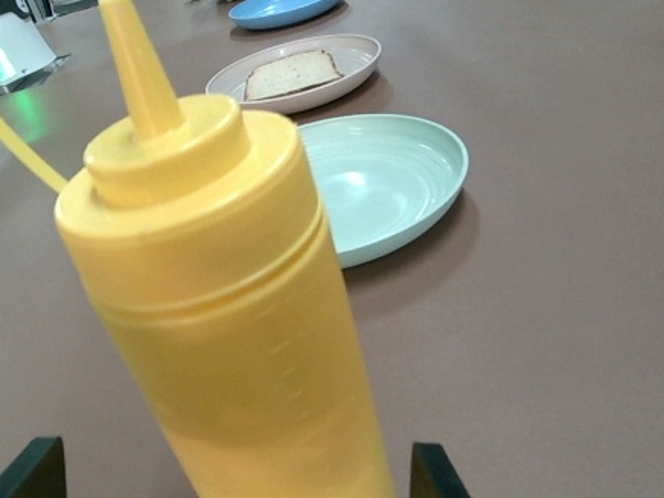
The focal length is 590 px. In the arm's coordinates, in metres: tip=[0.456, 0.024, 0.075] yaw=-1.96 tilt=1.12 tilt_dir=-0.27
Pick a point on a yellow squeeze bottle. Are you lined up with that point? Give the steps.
Yellow squeeze bottle: at (233, 331)
Going straight down, the gripper lands at: (243, 456)
Error right in the image: about 0.014 m
Error up in the image: about -0.010 m, after correcting for the viewing angle (in raw pixels, the point is above the landing spot)
Image right, in the arm's axes = (cos(yaw), sin(yaw)) = (cos(-1.96), sin(-1.96)) = (-0.379, -0.925)
Image up, in the arm's axes = (-sin(yaw), cos(yaw)) = (0.925, -0.379)
Move = error right * image right + error up * image up = 0.014 * (-0.379, -0.925) + (-0.010) * (0.925, -0.379) = (-0.015, -0.009) m
Goal = tip + move = (0.456, 0.024) + (-0.015, -0.009) = (0.441, 0.015) m
Distance to move = sqrt((-0.015)^2 + (-0.009)^2) = 0.017 m
Lined up (within 0.02 m)? 0.017 < 0.02, so yes
